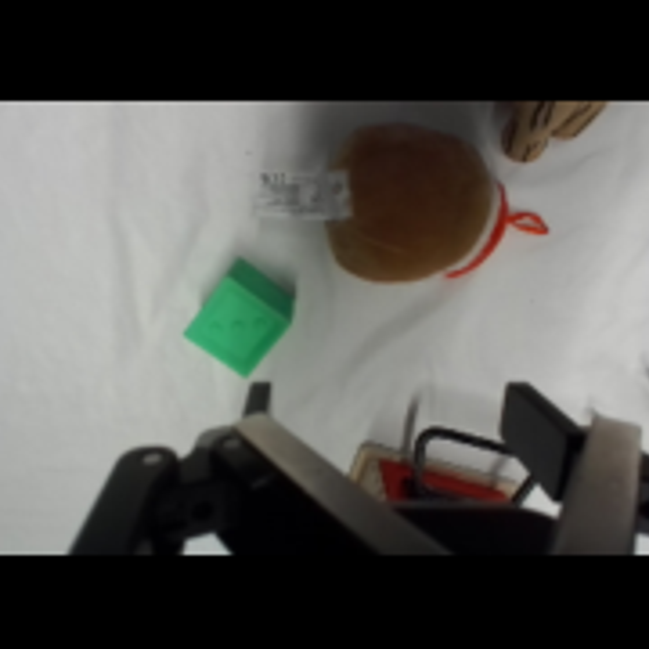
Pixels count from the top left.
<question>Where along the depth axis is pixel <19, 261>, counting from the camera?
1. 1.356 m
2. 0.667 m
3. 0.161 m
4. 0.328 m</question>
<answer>4</answer>
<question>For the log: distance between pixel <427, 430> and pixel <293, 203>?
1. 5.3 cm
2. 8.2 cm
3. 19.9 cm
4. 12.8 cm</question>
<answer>3</answer>
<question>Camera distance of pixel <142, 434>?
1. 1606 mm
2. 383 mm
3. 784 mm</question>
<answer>2</answer>
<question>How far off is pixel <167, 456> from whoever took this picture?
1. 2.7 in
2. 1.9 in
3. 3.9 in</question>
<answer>3</answer>
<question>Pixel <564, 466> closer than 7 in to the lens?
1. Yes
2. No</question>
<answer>1</answer>
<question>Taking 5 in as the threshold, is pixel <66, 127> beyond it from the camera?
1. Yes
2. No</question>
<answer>1</answer>
